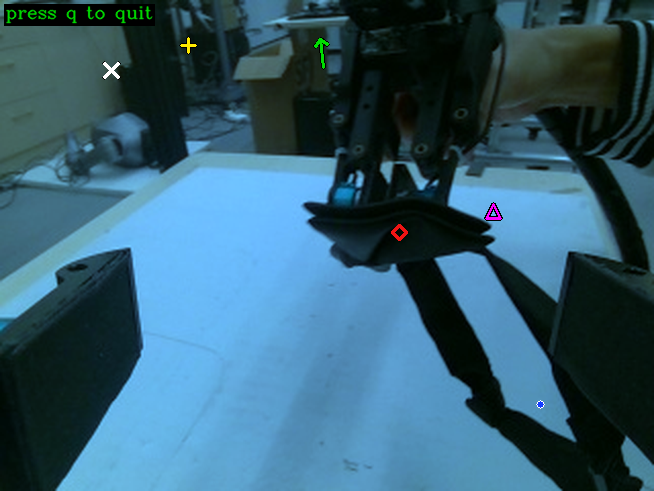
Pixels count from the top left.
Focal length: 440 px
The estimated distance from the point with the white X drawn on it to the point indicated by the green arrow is 1.613 meters.
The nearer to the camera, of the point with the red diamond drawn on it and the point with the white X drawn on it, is the point with the red diamond drawn on it.
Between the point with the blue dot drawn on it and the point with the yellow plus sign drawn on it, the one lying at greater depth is the point with the yellow plus sign drawn on it.
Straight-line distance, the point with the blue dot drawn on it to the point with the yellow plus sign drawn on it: 3.771 meters.
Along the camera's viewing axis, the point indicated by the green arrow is 2.352 meters out.
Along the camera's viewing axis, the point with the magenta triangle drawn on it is 0.492 meters out.
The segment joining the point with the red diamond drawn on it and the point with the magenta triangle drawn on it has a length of 0.393 meters.
